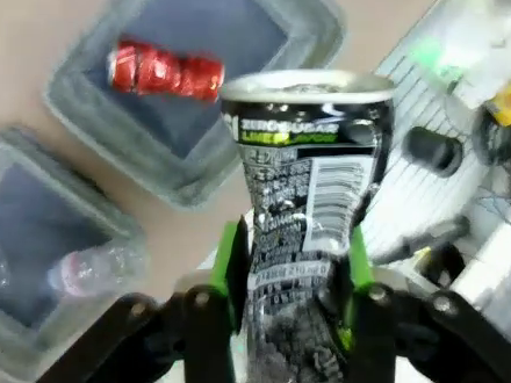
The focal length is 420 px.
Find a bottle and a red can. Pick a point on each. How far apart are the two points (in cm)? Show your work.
Bottle: at (99, 269), depth ≈ 40.4 cm
Red can: at (143, 69), depth ≈ 43.0 cm
Offset in the image plane ≈ 21.7 cm
Depth offset = 43.0 - 40.4 = 2.6 cm
Distance = sqrt(offset in the image plane^2 + depth offset^2) = sqrt(21.7^2 + 2.6^2) = 21.9 cm
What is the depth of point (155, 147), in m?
0.494
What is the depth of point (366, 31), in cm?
56.1
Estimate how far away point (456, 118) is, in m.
0.838
